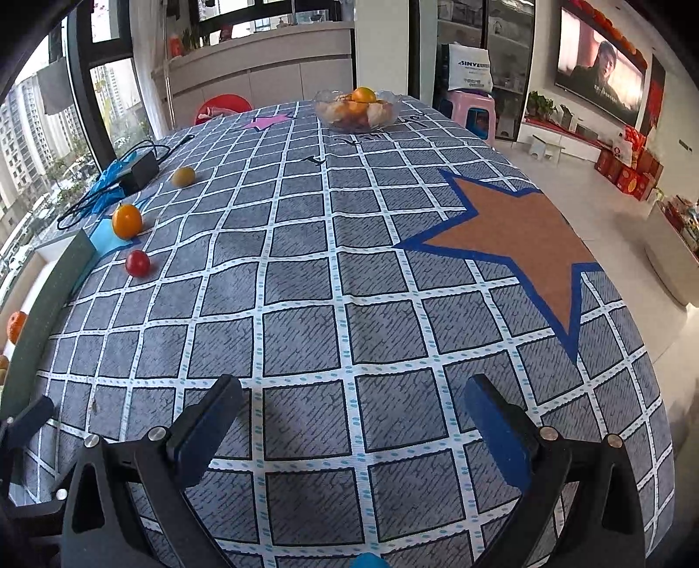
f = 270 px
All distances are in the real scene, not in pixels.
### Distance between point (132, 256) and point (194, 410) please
15.7cm

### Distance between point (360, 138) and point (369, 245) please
20.7cm

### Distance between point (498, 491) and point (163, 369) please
17.5cm

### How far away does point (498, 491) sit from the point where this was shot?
7.9cm

